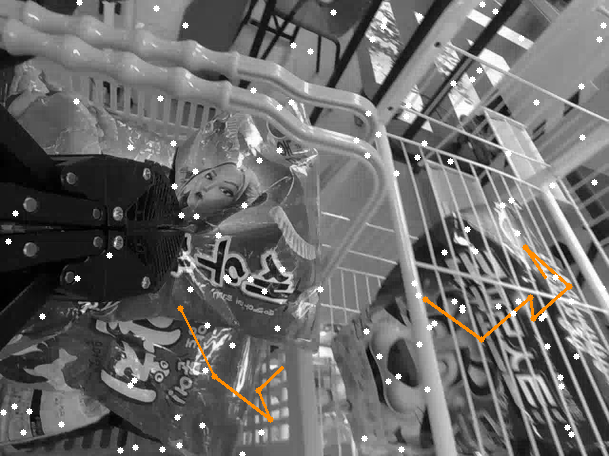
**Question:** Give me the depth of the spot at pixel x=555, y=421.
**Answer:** Around 33.2 centimeters

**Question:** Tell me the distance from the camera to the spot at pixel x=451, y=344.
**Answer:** Around 40.3 centimeters

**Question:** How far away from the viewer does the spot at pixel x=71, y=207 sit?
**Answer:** Around 10.9 centimeters

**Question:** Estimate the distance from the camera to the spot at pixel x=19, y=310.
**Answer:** Around 9.7 centimeters

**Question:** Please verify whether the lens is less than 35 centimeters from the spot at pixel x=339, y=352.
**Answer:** No

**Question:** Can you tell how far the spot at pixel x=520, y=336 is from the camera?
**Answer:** Around 36.7 centimeters

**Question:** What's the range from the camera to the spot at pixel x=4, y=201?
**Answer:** Around 8.7 centimeters

